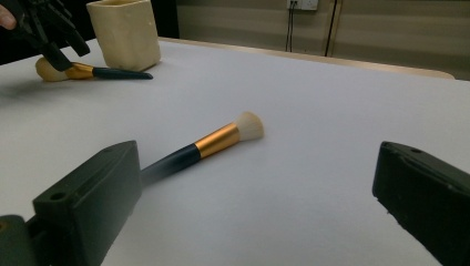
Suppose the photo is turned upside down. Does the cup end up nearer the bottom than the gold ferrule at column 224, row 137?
Yes
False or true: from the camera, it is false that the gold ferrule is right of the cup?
False
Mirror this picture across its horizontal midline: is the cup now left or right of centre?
Left
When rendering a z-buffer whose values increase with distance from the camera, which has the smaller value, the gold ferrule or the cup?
The gold ferrule
